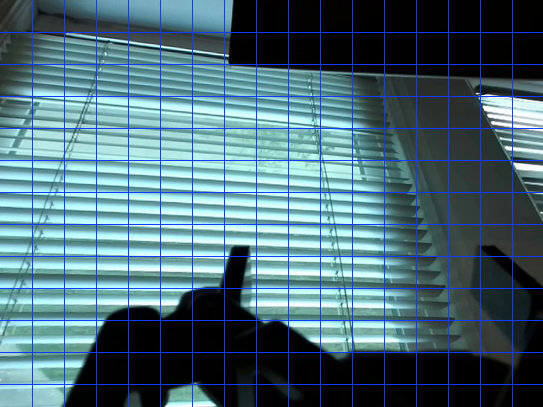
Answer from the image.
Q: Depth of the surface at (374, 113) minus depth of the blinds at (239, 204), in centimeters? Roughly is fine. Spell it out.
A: sixteen centimetres
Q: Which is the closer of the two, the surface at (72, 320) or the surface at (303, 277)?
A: the surface at (72, 320)
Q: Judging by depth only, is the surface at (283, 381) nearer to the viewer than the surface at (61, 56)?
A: yep
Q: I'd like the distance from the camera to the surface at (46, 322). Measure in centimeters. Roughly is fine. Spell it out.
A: thirty-nine centimetres
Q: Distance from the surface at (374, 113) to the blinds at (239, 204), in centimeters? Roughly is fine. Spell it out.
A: thirty centimetres
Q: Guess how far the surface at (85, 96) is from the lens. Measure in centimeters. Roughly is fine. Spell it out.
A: fifty-eight centimetres
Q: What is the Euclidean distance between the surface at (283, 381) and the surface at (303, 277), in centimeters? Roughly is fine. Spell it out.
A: thirty-nine centimetres
